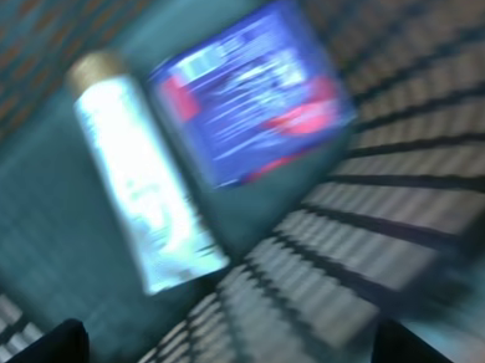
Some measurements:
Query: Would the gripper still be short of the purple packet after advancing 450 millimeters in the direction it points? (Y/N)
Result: N.
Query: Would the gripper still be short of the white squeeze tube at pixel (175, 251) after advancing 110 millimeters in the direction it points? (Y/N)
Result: Y.
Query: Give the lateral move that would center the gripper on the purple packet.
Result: Right: 23 millimeters.
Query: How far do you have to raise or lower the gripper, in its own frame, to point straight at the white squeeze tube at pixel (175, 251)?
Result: Down: 136 millimeters.
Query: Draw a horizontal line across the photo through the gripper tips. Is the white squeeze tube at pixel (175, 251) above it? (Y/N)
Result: Y.
